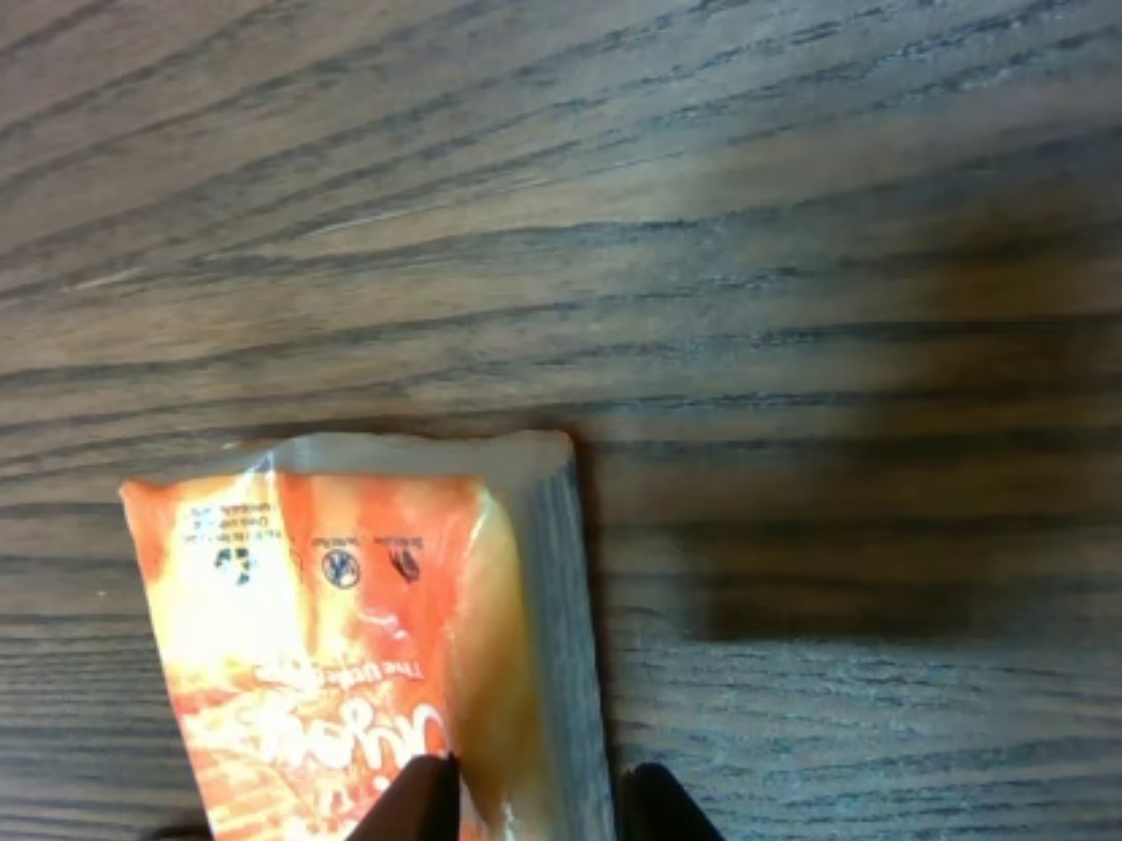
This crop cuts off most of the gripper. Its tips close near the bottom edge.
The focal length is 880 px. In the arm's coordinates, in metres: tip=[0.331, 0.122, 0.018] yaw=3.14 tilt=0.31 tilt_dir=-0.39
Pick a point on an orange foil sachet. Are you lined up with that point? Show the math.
Orange foil sachet: pixel (339, 674)
Going straight down, the gripper lands at: (556, 781)
Gap right in the image ≈ -0.027 m
Gap up in the image ≈ 0.008 m
Image right, in the arm's axes = (cos(yaw), sin(yaw)) = (cos(3.14), sin(3.14)) = (-1.000, 0.002)
Image up, in the arm's axes = (-sin(yaw), cos(yaw)) = (-0.002, -1.000)
Move = gap right * image right + gap up * image up = -0.027 * (-1.000, 0.002) + 0.008 * (-0.002, -1.000) = (0.027, -0.008) m
New position = tip + move = (0.331, 0.122) + (0.027, -0.008) = (0.358, 0.114) m
Length of the move = sqrt(0.027^2 + (-0.008)^2) = 0.028 m
Lined up (within 0.02 m)? 0.028 >= 0.02, so no
